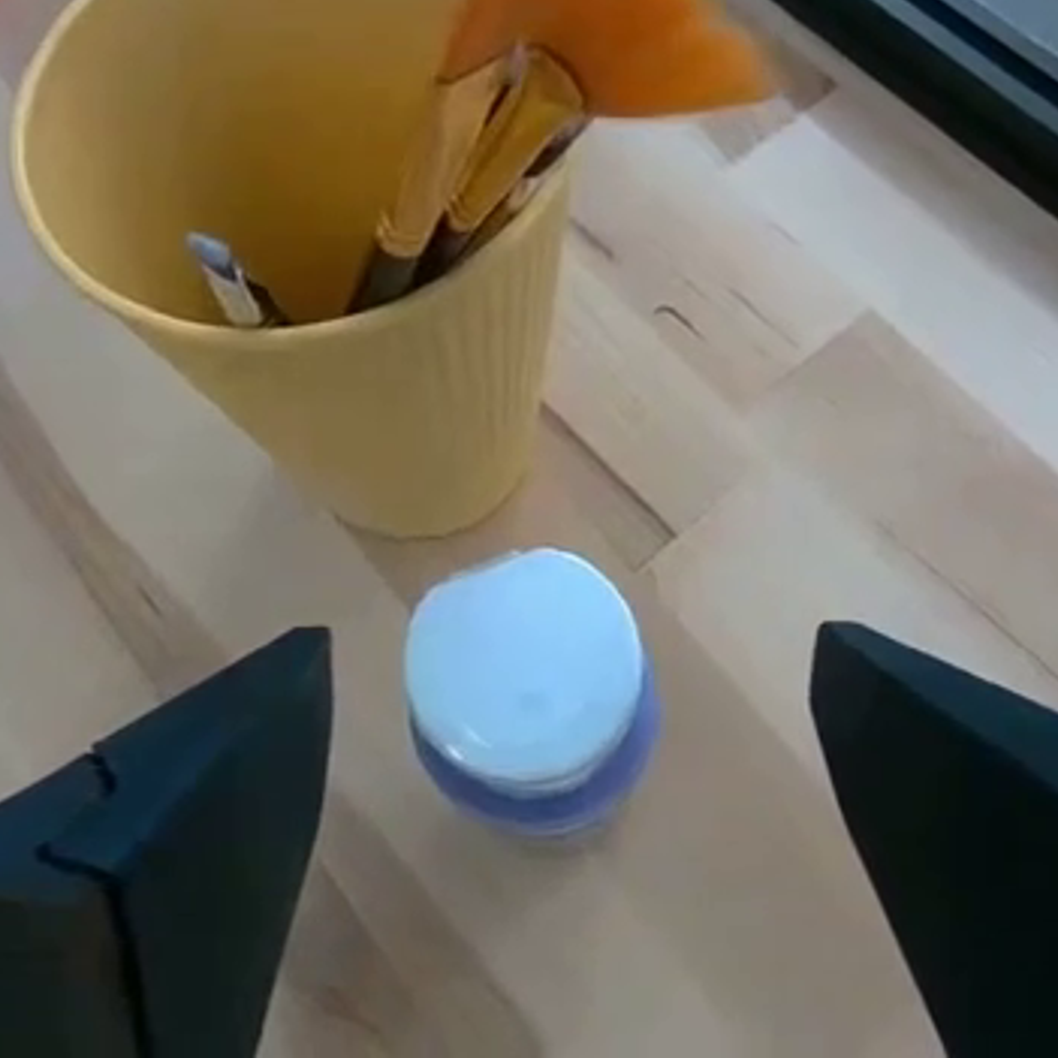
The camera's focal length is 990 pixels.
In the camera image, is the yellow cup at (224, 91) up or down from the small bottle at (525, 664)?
up
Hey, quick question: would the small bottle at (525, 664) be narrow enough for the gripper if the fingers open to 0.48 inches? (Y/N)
N
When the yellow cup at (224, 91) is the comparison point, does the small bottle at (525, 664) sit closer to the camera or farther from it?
closer
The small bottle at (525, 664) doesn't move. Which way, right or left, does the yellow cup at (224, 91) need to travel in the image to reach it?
right
